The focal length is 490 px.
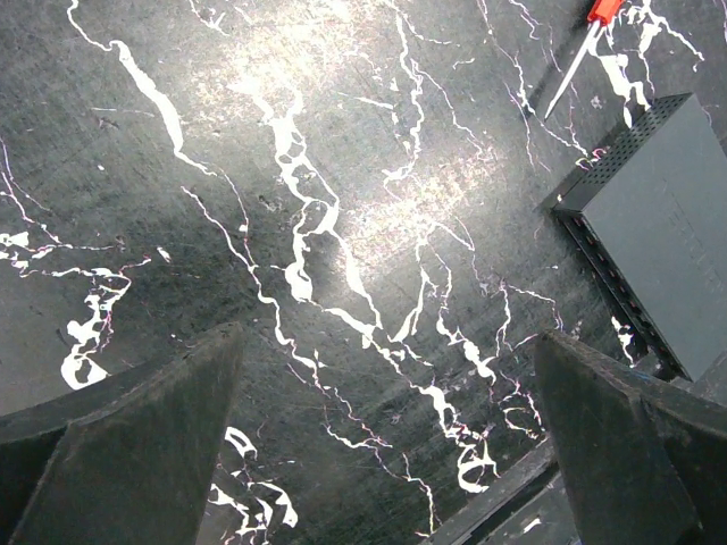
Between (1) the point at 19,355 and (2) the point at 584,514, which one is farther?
(1) the point at 19,355

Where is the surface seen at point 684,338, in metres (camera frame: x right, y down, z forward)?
(0.206, 0.043, 0.301)

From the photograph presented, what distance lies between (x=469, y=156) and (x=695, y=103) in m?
0.137

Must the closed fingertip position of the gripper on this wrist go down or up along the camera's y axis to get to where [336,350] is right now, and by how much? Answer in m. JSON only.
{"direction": "down", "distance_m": 0.022}

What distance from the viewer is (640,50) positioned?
0.280 m

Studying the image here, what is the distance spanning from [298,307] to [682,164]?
0.766ft

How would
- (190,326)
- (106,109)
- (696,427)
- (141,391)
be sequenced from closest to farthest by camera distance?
(696,427)
(141,391)
(106,109)
(190,326)

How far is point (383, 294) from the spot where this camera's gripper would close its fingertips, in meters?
0.115

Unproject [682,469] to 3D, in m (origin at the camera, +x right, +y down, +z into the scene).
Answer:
(0.049, 0.030, 0.071)

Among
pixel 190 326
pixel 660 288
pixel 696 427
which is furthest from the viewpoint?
pixel 660 288

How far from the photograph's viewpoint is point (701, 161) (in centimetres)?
27.6

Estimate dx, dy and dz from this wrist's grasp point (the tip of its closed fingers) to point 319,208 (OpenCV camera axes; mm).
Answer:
(-28, -51, 97)

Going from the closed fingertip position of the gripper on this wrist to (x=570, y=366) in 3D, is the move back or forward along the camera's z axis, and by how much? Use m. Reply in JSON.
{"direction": "back", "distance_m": 0.031}

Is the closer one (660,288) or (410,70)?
(410,70)

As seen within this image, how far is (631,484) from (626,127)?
0.261m

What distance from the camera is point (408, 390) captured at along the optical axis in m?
0.280

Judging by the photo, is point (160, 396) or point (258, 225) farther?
point (258, 225)

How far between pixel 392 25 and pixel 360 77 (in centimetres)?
3.0

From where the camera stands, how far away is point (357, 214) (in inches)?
9.91

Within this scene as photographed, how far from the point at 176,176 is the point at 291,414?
133 mm

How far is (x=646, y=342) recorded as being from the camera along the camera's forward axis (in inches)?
12.63

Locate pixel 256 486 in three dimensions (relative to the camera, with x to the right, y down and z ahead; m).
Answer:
(-0.057, 0.115, 0.266)

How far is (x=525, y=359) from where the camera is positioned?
0.982 ft

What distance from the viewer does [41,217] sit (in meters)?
0.214

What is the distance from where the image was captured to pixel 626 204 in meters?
0.268

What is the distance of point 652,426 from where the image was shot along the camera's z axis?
80 mm

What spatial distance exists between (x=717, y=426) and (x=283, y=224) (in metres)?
0.201
